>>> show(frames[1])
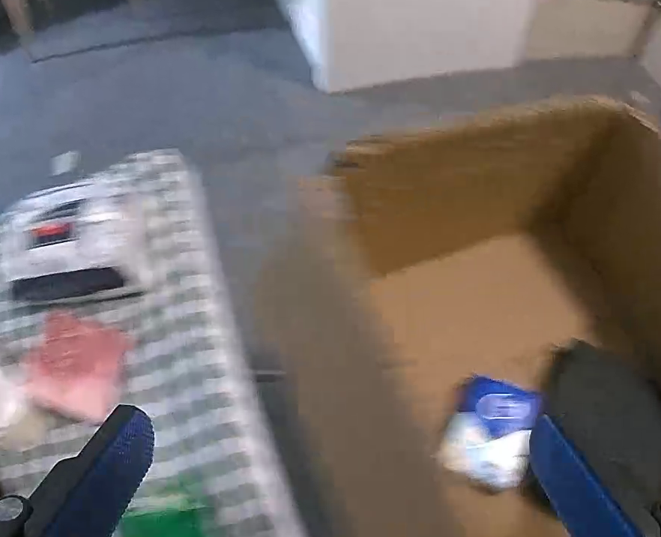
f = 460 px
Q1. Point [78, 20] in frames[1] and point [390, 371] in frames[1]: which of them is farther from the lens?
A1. point [78, 20] in frames[1]

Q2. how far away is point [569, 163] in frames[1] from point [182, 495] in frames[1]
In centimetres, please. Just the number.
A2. 35.7

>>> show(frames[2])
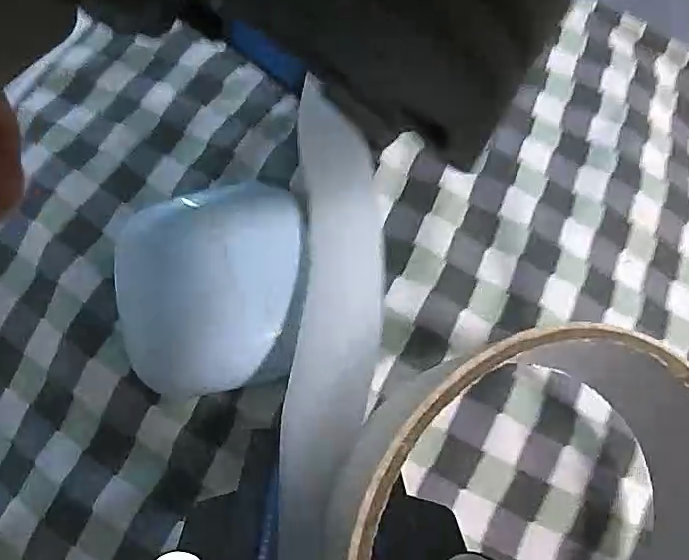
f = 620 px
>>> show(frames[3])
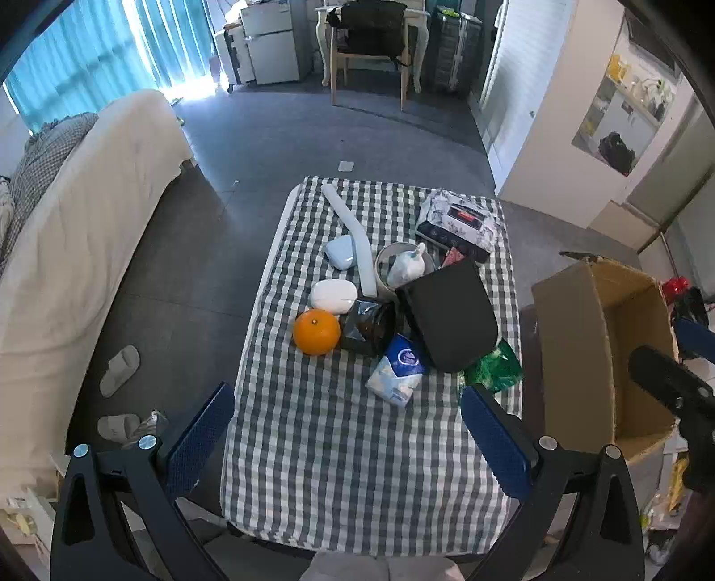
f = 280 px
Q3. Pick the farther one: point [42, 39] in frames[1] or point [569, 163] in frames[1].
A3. point [42, 39] in frames[1]

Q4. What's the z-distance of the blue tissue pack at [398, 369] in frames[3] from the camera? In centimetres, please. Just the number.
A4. 30.6

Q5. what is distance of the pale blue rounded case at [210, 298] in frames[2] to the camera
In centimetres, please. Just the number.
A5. 14.2

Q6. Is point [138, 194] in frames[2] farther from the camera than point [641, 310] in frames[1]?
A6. no

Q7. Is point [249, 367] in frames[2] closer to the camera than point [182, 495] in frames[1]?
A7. yes

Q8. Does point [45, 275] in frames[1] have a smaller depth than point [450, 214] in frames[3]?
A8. yes

